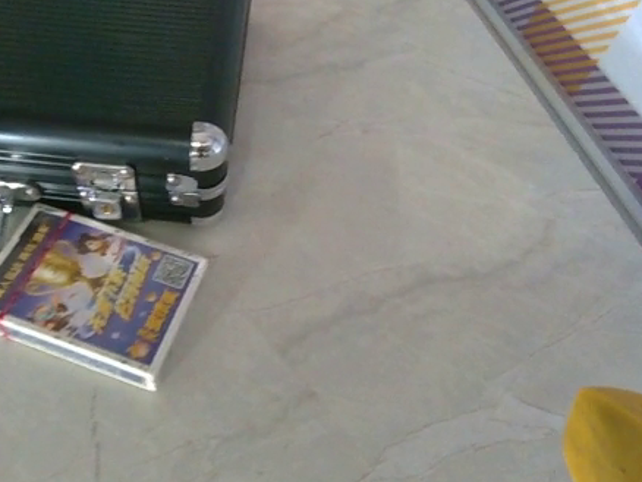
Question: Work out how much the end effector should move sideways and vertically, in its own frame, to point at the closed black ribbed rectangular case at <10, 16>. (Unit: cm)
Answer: Left by 12.9 cm, up by 3.3 cm.

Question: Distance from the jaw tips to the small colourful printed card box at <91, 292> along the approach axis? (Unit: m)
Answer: Around 0.139 m.

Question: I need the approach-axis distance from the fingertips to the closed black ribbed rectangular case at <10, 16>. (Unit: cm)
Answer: Around 22.8 cm.

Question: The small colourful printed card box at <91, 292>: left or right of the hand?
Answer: Left.

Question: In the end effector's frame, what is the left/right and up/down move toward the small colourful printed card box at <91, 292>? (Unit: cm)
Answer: Left by 7.8 cm, down by 7.0 cm.

